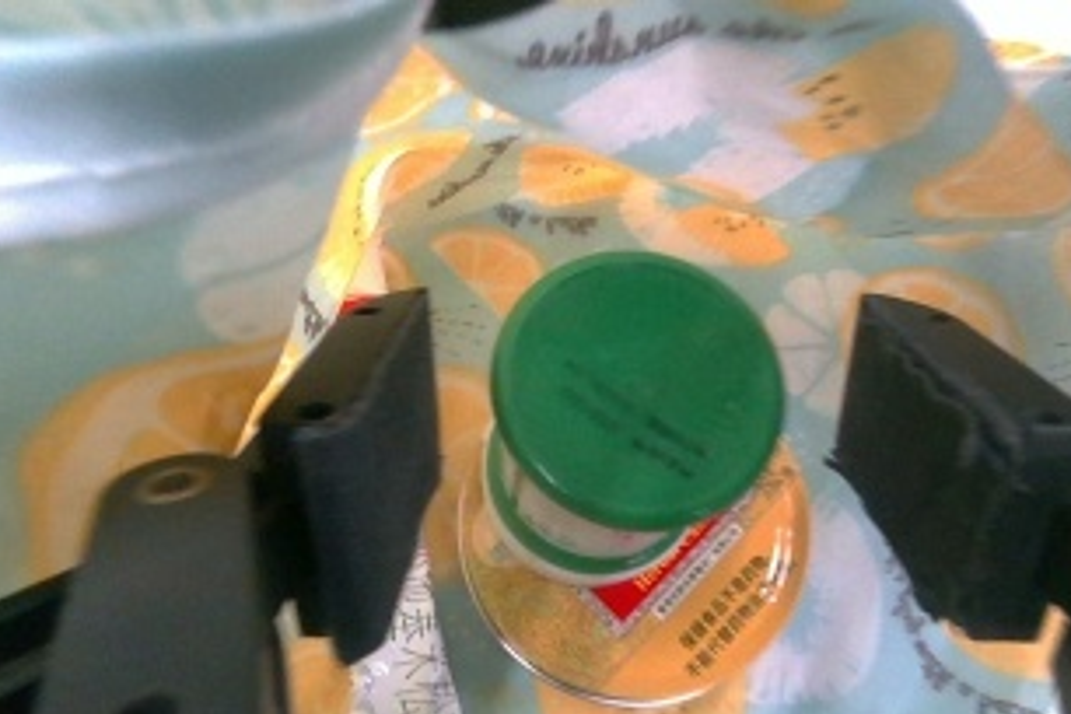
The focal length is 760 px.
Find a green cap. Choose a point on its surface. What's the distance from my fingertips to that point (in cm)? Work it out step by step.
Where the fingertips would meet: pixel (624, 387), depth ~ 10.8 cm
Green cap: pixel (635, 358), depth ~ 10.5 cm
Forward = object depth - fingertip depth = 10.5 - 10.8 = -0.3 cm
Right of the fingertips ~ 0.1 cm
Down from the fingertips ~ -0.4 cm
Straight-line distance = sqrt(forward**2 + right**2 + down**2) = sqrt((-0.3)**2 + 0.1**2 + (-0.4)**2) = 0.5 cm
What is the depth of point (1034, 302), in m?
0.20
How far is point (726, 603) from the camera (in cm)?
14.7
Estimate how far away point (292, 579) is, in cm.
8.1
